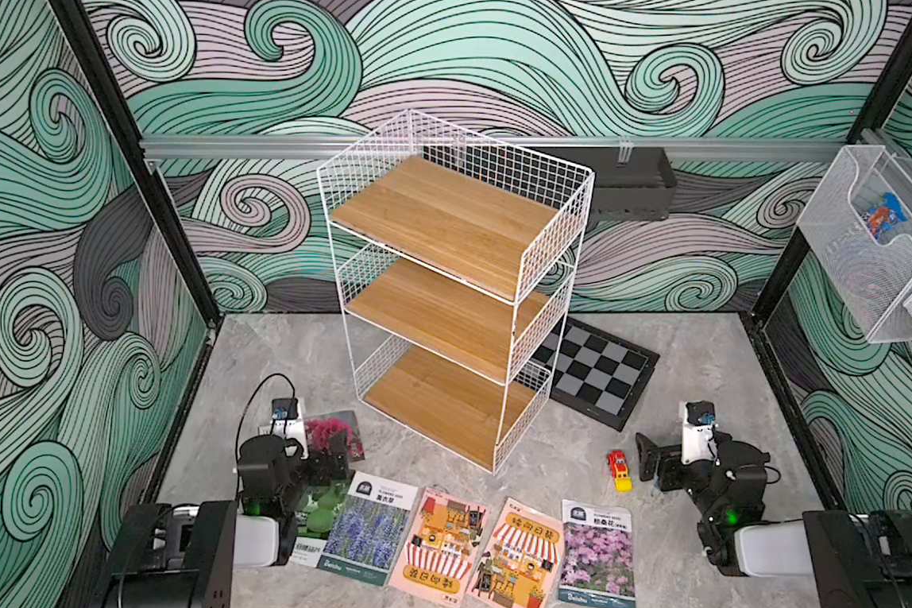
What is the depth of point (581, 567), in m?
0.880
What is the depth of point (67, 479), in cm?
82.6
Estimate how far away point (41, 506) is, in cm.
77.5
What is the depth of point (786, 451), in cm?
102.4
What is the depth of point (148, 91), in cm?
91.8
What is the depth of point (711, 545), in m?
0.725
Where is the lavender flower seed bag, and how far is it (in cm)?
(366, 532), 92.5 cm
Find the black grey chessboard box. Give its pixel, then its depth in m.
(602, 377), 1.094 m
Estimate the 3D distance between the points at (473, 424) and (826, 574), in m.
0.625
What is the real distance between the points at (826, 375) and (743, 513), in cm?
48.6
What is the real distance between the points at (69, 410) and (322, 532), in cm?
40.8
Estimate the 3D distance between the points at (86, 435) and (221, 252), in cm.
45.2
